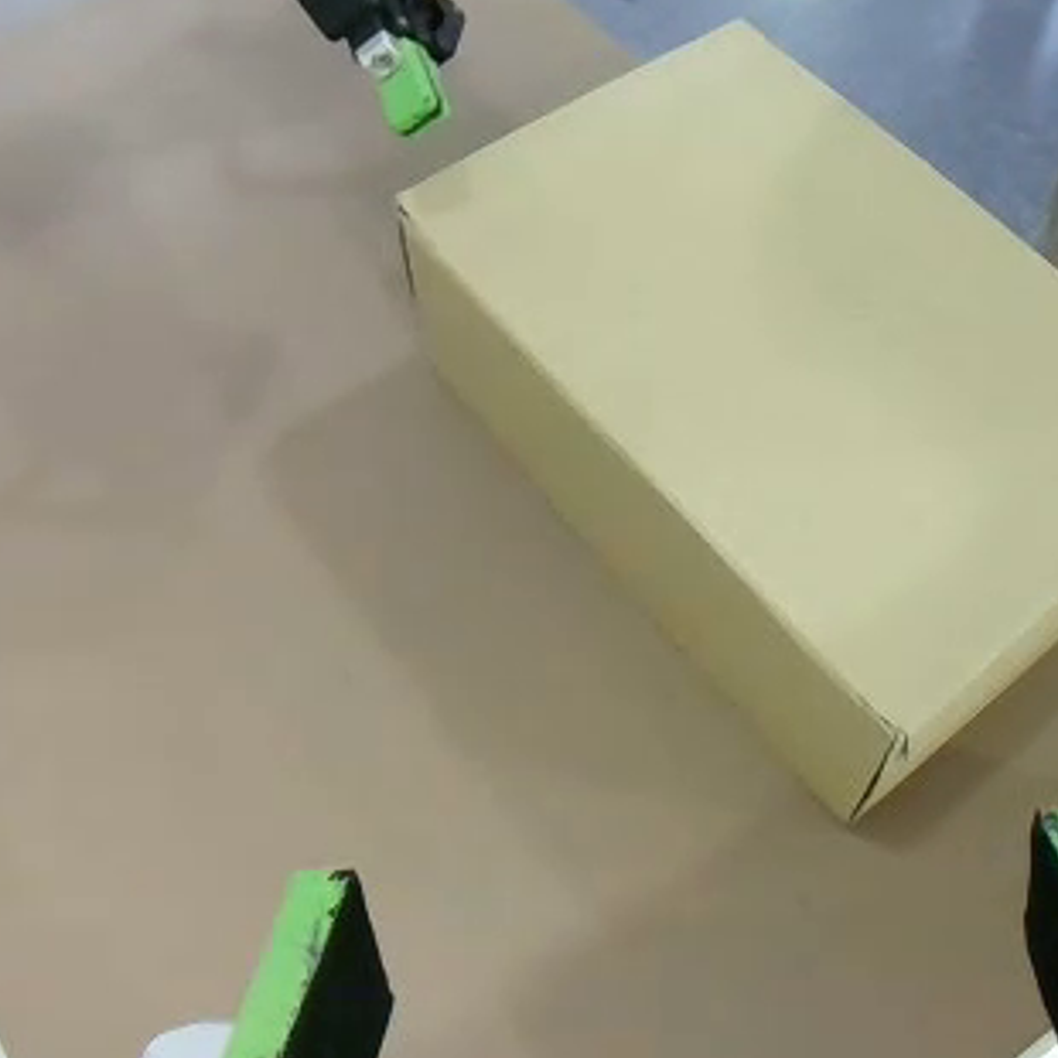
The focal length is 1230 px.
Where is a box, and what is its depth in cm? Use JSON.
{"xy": [858, 441], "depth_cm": 48.8}
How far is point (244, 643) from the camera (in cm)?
55.5
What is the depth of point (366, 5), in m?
0.50
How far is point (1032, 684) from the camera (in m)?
0.56
